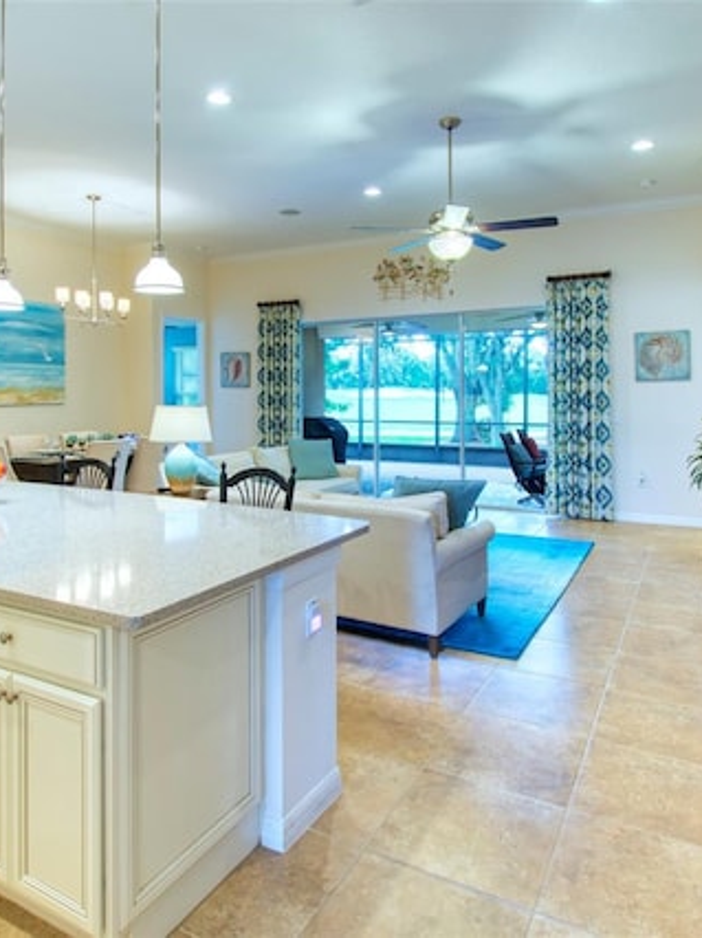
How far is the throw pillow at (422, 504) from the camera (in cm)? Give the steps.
Edge pixels: (389, 500), (447, 500)
Real size ≈ 32.9 cm
Size in pixels = 447 - 389 = 58 px
Focal length ≈ 720 px
Depth = focal length · real size / size in pixels = 720 · 32.9 / 58 = 408.4 cm
